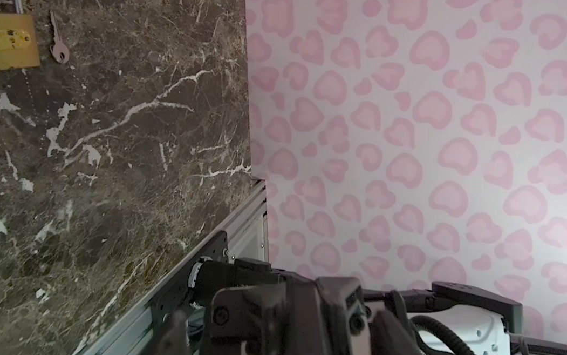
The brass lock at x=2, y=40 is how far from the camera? 25.4 cm.
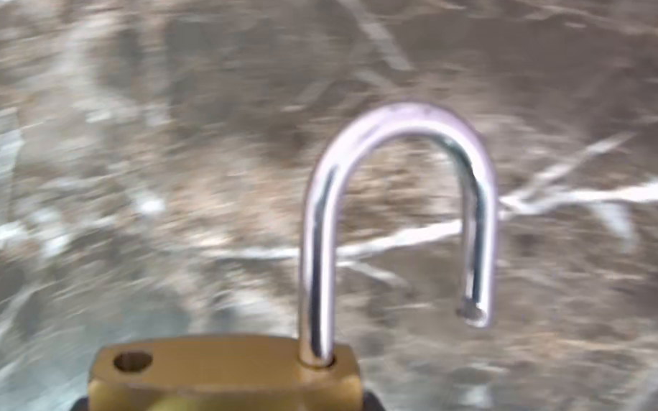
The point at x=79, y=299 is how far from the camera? 18.4 cm.
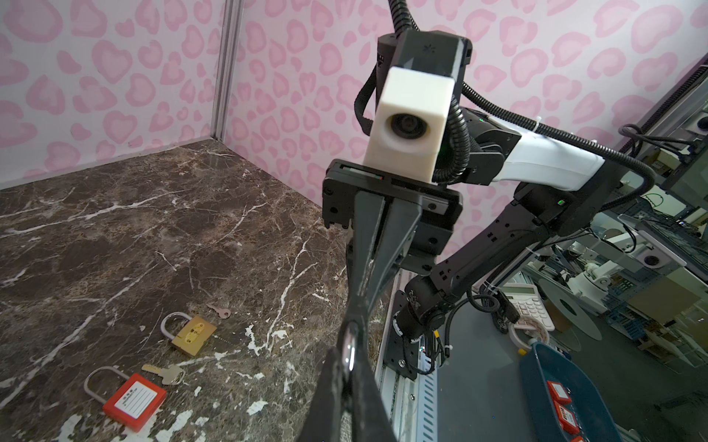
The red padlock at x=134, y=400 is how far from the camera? 29.0 cm.
